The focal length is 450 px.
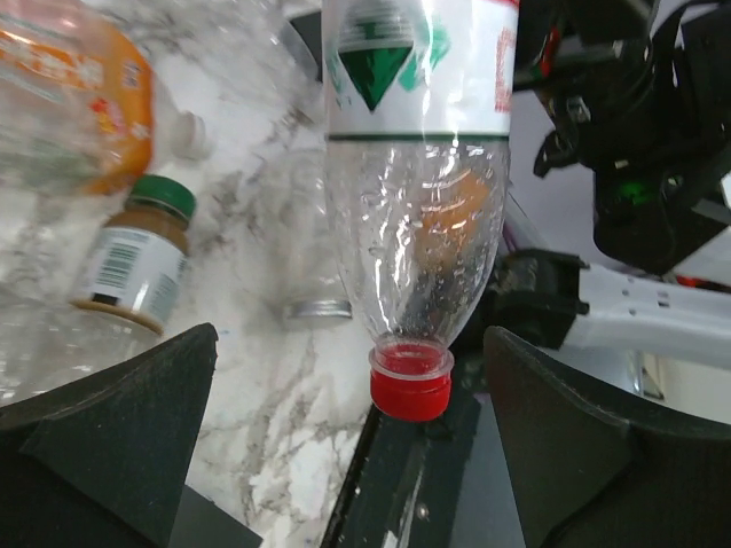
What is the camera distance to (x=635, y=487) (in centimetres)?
6.4

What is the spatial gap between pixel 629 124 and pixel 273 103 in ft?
0.97

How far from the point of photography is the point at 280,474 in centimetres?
32.0

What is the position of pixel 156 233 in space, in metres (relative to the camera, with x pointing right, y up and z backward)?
(-0.118, 0.023, -0.252)

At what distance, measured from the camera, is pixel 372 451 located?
379 mm

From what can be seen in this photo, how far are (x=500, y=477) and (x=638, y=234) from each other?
331mm

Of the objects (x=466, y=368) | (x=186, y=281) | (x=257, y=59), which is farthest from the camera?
(x=466, y=368)

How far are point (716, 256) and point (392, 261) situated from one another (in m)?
0.25

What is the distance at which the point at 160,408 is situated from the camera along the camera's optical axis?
110 millimetres

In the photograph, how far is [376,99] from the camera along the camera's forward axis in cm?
12.5

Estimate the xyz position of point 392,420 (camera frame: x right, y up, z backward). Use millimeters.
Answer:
(24, -132, -404)

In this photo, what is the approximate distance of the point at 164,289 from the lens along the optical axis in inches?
9.89

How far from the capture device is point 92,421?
83 millimetres

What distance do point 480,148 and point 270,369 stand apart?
0.839ft

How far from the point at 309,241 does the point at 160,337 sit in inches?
6.72

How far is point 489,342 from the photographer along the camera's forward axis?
0.14 metres

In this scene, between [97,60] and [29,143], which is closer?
[29,143]

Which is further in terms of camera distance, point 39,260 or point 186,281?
point 186,281

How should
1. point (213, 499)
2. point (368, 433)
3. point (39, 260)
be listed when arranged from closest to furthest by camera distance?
point (39, 260)
point (213, 499)
point (368, 433)

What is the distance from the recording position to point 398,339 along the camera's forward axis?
0.513ft

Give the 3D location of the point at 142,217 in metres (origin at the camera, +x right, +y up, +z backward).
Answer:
(-0.126, 0.032, -0.254)

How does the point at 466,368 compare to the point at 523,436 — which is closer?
the point at 523,436

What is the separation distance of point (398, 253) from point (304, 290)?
247mm
